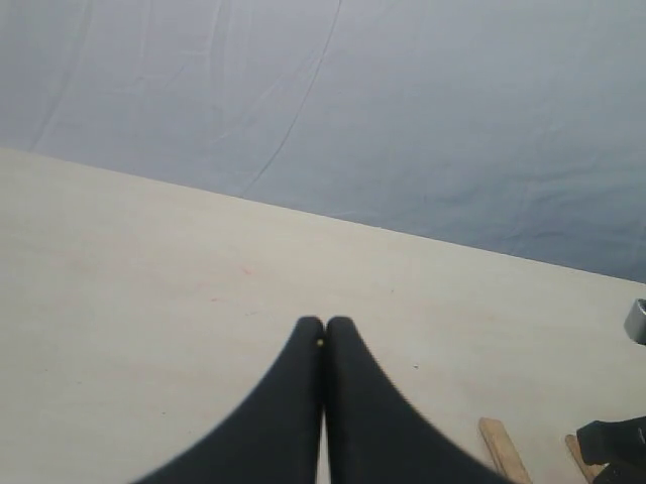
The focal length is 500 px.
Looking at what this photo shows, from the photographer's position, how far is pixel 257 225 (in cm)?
63.2

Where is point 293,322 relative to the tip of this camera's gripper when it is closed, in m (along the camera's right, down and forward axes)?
(-0.028, 0.066, 0.351)

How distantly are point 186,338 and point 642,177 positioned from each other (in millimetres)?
770

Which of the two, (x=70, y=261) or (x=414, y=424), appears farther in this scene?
(x=70, y=261)

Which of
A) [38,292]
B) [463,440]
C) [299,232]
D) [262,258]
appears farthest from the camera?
[299,232]

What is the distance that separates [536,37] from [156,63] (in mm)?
547

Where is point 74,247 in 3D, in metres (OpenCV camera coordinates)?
(-0.246, 0.028, 0.499)

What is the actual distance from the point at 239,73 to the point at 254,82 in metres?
0.025

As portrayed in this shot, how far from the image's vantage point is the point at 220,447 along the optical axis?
0.215ft

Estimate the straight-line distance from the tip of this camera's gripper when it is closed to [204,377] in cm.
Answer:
29.4

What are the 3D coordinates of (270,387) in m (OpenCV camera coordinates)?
(-0.009, 0.028, 0.083)

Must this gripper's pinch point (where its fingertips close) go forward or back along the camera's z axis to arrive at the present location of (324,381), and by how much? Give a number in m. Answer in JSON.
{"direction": "back", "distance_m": 0.022}

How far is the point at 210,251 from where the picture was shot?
55.1 cm

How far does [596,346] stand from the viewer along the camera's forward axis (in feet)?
1.826

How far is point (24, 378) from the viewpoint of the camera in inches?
13.66

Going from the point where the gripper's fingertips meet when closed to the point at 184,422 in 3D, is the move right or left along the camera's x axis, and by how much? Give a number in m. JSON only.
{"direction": "left", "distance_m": 0.096}

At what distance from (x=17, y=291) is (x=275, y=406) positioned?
427mm

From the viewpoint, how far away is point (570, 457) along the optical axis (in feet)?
1.306

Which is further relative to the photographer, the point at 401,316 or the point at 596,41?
the point at 596,41

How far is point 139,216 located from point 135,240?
0.057 metres

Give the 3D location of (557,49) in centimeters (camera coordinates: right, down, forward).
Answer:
(34.7, -24.9, 73.6)

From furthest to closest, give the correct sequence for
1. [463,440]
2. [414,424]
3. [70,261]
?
[70,261] → [463,440] → [414,424]

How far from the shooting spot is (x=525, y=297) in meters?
0.623

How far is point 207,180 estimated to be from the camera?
78.6 cm

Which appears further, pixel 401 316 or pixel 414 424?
pixel 401 316

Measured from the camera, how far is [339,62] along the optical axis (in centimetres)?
72.5

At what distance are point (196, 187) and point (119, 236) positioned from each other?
26.3cm
